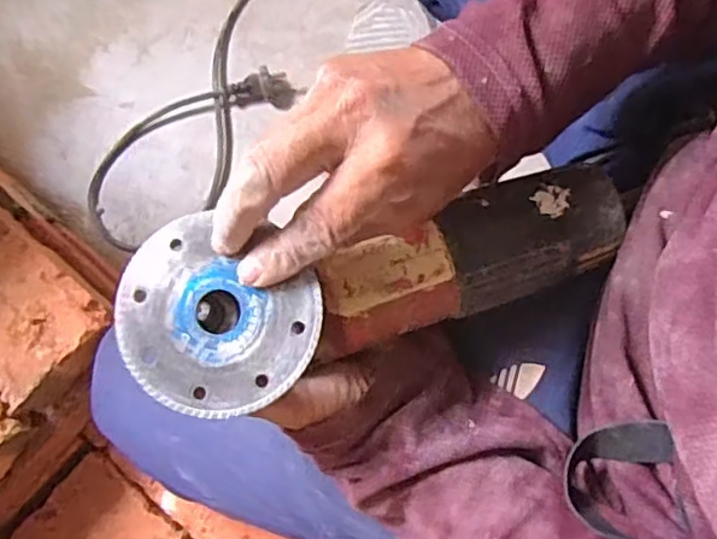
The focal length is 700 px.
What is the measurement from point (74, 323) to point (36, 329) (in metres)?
0.026

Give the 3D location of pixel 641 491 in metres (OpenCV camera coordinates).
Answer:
(0.143, 0.112, 0.347)

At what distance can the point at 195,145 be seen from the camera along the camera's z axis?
73.0 centimetres

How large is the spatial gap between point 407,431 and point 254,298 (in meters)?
0.106

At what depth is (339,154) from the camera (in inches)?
10.82

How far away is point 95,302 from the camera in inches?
19.81

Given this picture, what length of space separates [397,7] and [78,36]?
33.8cm

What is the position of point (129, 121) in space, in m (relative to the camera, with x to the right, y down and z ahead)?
(-0.237, -0.153, 0.731)

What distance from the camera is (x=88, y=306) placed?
50.1cm

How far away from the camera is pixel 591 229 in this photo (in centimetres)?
36.1

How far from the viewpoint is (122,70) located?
742mm

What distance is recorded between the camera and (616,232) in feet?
1.196

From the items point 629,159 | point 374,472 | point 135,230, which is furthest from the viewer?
point 135,230

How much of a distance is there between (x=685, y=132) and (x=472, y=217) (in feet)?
0.448

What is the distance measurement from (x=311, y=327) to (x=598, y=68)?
0.175m

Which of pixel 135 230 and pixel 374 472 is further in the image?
pixel 135 230

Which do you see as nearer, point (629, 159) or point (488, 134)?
point (488, 134)

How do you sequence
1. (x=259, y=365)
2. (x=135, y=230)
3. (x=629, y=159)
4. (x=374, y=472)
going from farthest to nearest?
(x=135, y=230), (x=629, y=159), (x=374, y=472), (x=259, y=365)

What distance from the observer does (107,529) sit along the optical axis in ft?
1.851

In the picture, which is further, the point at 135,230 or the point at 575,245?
the point at 135,230

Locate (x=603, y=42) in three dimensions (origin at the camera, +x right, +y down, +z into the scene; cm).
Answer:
(10.8, -10.0, 30.8)

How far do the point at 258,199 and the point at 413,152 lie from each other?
6.3 cm

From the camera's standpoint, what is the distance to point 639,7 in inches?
12.11
